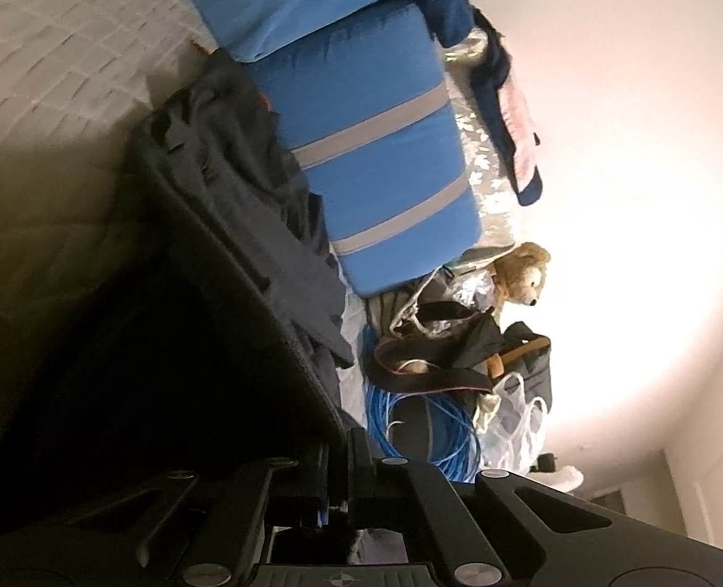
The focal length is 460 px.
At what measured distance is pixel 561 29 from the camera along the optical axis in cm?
86.8

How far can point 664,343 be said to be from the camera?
1.81 metres

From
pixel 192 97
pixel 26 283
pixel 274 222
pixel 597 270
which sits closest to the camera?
pixel 26 283

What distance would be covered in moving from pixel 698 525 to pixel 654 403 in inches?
59.32

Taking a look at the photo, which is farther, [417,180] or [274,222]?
[417,180]

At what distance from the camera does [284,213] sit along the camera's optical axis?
573 millimetres

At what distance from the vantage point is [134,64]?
0.33m

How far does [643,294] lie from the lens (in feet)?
5.05

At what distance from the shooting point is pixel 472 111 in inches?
33.17

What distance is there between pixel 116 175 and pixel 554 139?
3.632 feet

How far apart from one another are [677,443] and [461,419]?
3.16m

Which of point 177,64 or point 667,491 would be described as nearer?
point 177,64

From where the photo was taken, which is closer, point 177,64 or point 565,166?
point 177,64

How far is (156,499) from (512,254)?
4.154 feet

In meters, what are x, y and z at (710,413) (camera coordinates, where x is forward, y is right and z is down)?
(2.337, 2.386, 0.741)

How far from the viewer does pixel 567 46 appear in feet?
2.95

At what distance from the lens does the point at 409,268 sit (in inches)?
36.52

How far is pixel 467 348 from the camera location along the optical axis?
0.98 meters

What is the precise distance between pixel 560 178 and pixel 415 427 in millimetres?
800

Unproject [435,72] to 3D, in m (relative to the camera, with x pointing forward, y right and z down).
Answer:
(0.697, 0.127, -0.374)

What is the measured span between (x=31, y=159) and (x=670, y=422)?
11.387 feet

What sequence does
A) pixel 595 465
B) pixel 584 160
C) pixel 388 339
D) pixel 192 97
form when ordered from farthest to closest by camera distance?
pixel 595 465, pixel 584 160, pixel 388 339, pixel 192 97

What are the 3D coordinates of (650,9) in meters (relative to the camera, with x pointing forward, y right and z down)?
(0.789, 0.715, -0.719)
